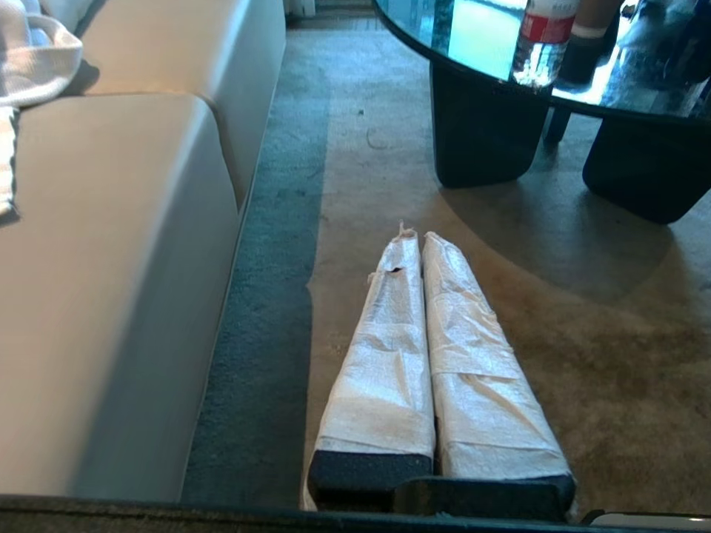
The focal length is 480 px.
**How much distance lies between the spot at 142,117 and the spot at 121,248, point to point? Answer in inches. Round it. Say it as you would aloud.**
ten inches

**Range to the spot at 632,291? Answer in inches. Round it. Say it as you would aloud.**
thirty-nine inches

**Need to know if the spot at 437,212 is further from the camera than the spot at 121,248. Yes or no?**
yes

